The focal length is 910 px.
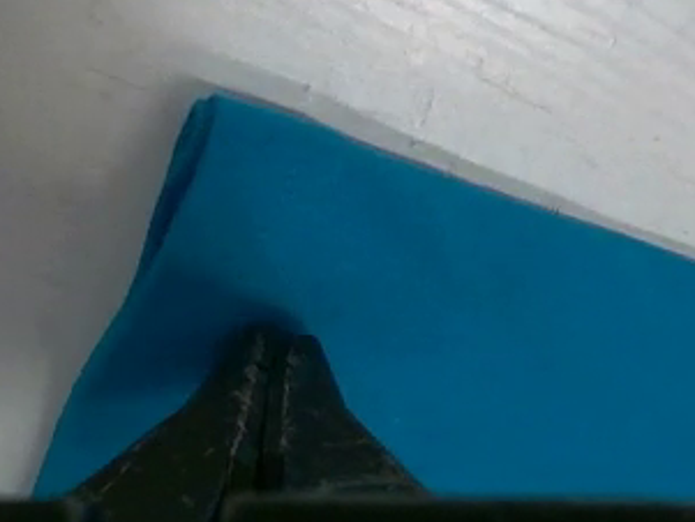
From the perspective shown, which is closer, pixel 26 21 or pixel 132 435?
pixel 26 21

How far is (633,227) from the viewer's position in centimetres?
16.8

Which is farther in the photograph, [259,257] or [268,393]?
[259,257]

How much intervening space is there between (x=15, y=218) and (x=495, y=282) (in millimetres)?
79

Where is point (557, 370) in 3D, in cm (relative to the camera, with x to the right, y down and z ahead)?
(3.8, 2.0, 16.4)

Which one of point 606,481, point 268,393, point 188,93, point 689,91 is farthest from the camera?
point 606,481

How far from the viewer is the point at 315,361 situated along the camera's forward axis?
12.8cm

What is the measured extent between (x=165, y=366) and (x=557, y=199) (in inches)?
2.91

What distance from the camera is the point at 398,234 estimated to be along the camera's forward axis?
5.77 inches

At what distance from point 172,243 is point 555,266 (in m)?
0.065

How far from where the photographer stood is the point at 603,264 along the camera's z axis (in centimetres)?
16.0

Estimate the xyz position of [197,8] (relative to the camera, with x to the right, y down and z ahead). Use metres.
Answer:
(-0.022, -0.037, 0.132)

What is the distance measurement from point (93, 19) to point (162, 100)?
0.015 m

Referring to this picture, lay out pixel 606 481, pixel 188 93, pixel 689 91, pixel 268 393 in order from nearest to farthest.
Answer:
pixel 268 393
pixel 188 93
pixel 689 91
pixel 606 481

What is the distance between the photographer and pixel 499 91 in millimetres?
150

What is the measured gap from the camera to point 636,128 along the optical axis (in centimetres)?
15.9

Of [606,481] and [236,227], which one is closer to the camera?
[236,227]

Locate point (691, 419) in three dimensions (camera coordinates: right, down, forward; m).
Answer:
(0.066, 0.030, 0.177)

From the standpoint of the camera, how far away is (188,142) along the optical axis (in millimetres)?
136

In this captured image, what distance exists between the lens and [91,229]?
0.142m

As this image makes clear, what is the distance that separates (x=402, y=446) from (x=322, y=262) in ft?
0.136

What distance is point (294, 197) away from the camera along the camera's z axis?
0.460 feet

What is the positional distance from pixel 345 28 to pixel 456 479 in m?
0.086
